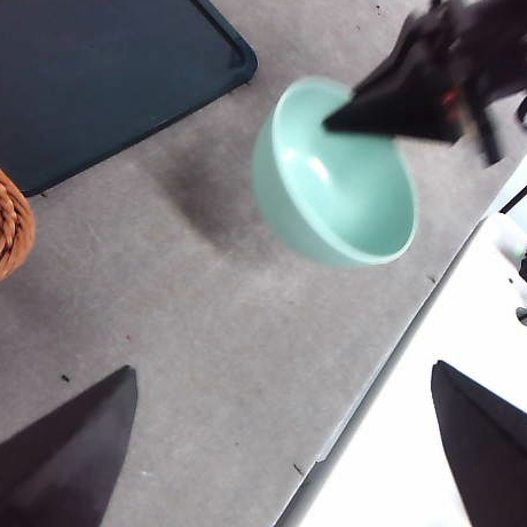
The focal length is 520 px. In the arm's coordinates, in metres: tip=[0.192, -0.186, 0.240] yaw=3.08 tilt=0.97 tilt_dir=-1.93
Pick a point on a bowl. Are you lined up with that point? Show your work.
Bowl: at (340, 188)
Where the gripper would land if lowered straight down: (135, 493)
Error right in the image ≈ 0.111 m
Error up in the image ≈ 0.208 m
Image right, in the arm's axes = (cos(yaw), sin(yaw)) = (cos(3.08), sin(3.08)) = (-0.998, 0.062)
Image up, in the arm's axes = (-sin(yaw), cos(yaw)) = (-0.062, -0.998)
Move = error right · image right + error up · image up = 0.111 · (-0.998, 0.062) + 0.208 · (-0.062, -0.998) = (-0.124, -0.201) m
New position = tip + move = (0.192, -0.186) + (-0.124, -0.201) = (0.068, -0.387) m
Length of the move = √((-0.124)² + (-0.201)²) = 0.236 m
Lined up (within 0.02 m)? 0.236 ≥ 0.02, so no
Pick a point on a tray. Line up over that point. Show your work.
Tray: at (61, 70)
Where the gripper would land if lowered straight down: (135, 493)
Error right in the image ≈ -0.099 m
Error up in the image ≈ 0.279 m
Image right, in the arm's axes = (cos(yaw), sin(yaw)) = (cos(3.08), sin(3.08)) = (-0.998, 0.062)
Image up, in the arm's axes = (-sin(yaw), cos(yaw)) = (-0.062, -0.998)
Move = error right · image right + error up · image up = -0.099 · (-0.998, 0.062) + 0.279 · (-0.062, -0.998) = (0.082, -0.285) m
New position = tip + move = (0.192, -0.186) + (0.082, -0.285) = (0.274, -0.471) m
Length of the move = √(0.082² + (-0.285)²) = 0.297 m
Lined up before the move (within 0.02 m)? 0.297 ≥ 0.02, so no
